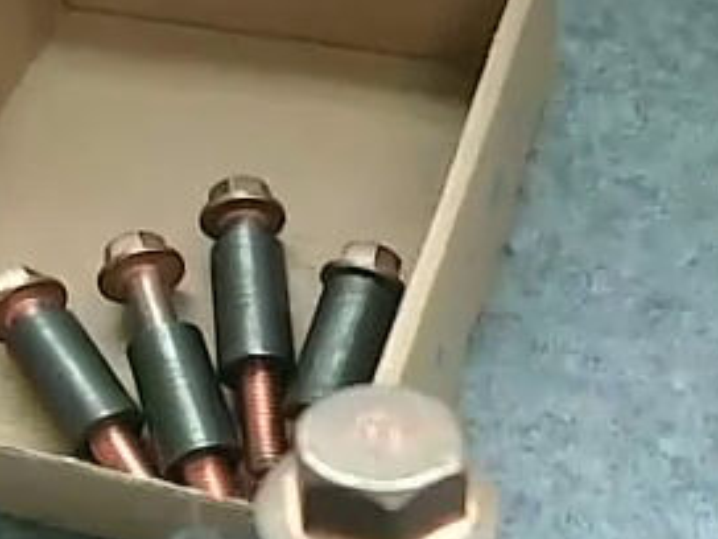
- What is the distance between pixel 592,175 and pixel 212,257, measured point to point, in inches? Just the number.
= 4
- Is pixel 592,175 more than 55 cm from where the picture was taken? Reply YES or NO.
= NO
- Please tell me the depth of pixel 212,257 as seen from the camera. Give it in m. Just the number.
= 0.29
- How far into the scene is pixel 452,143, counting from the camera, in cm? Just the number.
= 31
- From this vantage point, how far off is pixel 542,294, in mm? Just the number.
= 284
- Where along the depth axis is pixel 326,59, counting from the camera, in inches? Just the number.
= 13
